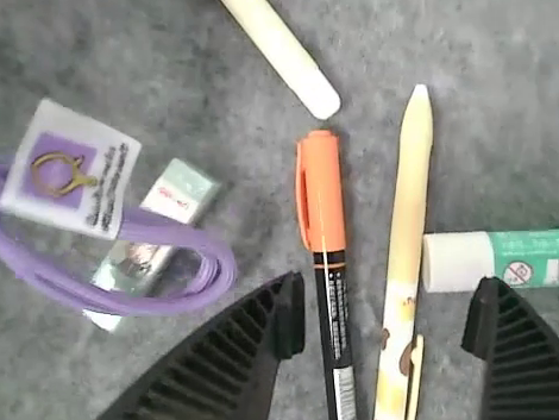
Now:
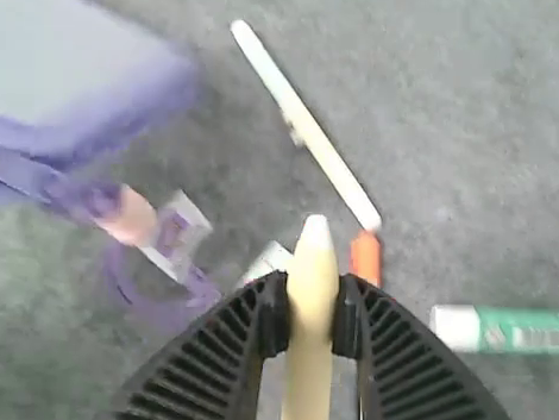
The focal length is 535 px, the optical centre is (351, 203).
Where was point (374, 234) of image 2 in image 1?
[331, 126]
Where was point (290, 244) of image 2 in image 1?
[209, 154]
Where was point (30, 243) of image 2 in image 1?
out of view
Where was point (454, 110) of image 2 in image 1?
out of view
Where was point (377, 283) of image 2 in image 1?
[344, 207]
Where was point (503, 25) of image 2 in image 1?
out of view
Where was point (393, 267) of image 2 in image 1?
[363, 173]
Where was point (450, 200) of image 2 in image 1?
[451, 60]
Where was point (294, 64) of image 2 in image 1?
out of view
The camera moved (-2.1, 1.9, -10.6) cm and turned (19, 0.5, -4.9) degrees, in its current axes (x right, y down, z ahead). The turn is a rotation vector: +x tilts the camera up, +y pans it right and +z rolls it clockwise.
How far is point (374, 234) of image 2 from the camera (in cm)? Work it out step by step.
Same point in image 1: (331, 126)
Lens distortion: small
With the camera's turn undone = (331, 126) rotated by (-19, -0.5, 4.9) degrees = (325, 303)
Disparity in y = 303 − 234 = 69 px
Pixels from centre = 303 − 203 = 100 px
Depth = (focal length × move down − pixels from centre × move ahead) / disparity = (535 × 1.9 − 100 × (-10.6)) / 69 = (1016.5 − (-1060)) / 69 = 2076.5 / 69 = 30.1 cm
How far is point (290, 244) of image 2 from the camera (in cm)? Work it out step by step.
Same point in image 1: (209, 154)
Lens distortion: small
With the camera's turn undone = (209, 154) rotated by (-19, -0.5, 4.9) degrees = (198, 321)
Disparity in x = 198 − 290 = -92 px
Pixels from centre = 198 − 351 = -153 px
Depth = (focal length × move right − pixels from centre × move ahead) / disparity = (535 × (-2.1) − (-153) × (-10.6)) / (-92) = (-1123.5 − 1621.8) / (-92) = -2745.3 / (-92) = 29.8 cm
